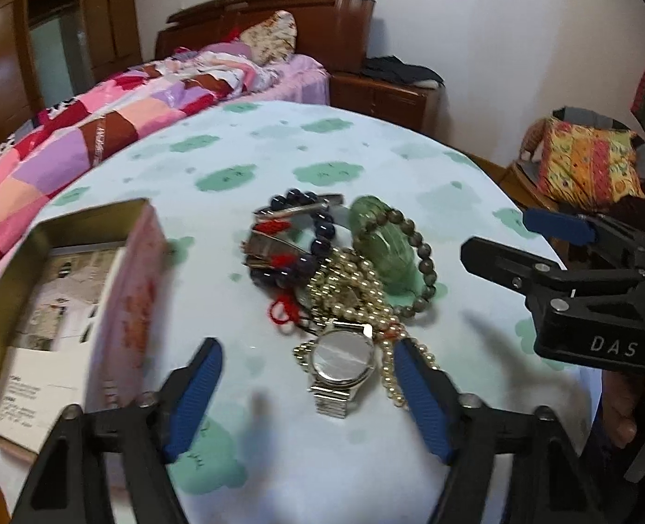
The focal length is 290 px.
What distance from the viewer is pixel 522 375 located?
13.0cm

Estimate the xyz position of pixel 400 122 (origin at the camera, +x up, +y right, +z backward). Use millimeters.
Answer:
(683, 388, -1249)

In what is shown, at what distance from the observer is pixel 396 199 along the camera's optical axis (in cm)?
25.3

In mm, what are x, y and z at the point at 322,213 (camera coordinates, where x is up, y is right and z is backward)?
(33, 0, -194)

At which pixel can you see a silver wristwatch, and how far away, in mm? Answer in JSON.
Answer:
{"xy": [341, 365], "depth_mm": 133}

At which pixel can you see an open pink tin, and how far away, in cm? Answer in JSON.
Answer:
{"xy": [86, 300], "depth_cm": 16.5}

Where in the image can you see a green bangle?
[381,239]

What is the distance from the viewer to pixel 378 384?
142 millimetres

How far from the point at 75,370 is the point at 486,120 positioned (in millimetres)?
1846

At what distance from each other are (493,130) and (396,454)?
1762 mm

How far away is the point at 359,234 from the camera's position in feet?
0.579

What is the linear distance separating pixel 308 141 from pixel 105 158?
2.285 ft

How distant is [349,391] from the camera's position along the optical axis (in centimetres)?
12.6

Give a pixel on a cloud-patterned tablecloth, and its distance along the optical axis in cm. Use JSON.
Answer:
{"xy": [304, 481], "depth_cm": 10.4}

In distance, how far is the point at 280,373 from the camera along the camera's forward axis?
146mm

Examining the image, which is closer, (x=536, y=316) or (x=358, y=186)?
(x=536, y=316)

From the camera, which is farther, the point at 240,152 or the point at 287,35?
the point at 287,35

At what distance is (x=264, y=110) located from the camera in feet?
1.321

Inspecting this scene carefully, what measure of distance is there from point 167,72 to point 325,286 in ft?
5.140

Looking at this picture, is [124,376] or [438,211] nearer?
[124,376]

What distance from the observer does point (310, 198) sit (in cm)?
21.0
